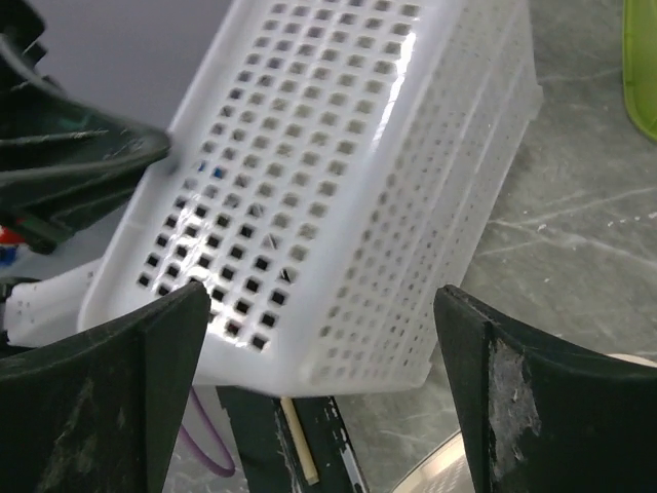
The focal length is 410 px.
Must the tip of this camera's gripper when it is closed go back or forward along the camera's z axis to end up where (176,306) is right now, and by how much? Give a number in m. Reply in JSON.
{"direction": "back", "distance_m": 0.033}

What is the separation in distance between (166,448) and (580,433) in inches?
3.98

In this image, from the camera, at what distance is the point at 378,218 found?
191 mm

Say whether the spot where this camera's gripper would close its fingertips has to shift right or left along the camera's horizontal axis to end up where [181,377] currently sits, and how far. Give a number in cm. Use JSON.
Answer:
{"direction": "left", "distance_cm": 4.4}

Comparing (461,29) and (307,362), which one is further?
(461,29)

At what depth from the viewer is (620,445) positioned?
60 millimetres

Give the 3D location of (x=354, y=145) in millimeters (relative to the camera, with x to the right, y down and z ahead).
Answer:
(8, -45, 184)

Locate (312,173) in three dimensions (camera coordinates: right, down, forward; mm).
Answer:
(-11, -32, 185)

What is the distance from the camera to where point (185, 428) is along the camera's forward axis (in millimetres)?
450

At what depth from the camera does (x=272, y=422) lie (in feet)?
1.333

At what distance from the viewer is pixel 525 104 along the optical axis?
1.014 ft

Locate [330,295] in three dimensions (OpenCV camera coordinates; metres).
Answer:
(-0.003, 0.022, 0.175)

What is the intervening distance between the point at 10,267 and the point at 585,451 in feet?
2.811

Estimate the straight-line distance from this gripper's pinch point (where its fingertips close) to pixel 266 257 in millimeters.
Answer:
44

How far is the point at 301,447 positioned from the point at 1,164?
32.9 cm

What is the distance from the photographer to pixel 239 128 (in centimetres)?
20.0

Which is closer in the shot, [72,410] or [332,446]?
[72,410]

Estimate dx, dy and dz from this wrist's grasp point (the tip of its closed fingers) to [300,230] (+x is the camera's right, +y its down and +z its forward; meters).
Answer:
(-0.013, -0.023, 0.031)

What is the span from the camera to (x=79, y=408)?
71mm

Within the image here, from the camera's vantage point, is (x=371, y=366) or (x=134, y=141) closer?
(x=134, y=141)

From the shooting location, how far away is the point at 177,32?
48.3 cm

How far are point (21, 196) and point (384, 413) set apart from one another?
322 mm

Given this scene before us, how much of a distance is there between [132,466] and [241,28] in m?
0.205

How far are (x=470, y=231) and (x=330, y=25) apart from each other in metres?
0.180

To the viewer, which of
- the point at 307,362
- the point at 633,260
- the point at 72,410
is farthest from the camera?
the point at 633,260

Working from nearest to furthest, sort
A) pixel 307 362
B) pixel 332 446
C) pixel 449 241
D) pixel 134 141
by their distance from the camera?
pixel 307 362 < pixel 134 141 < pixel 449 241 < pixel 332 446

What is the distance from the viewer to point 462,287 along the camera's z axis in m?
0.375
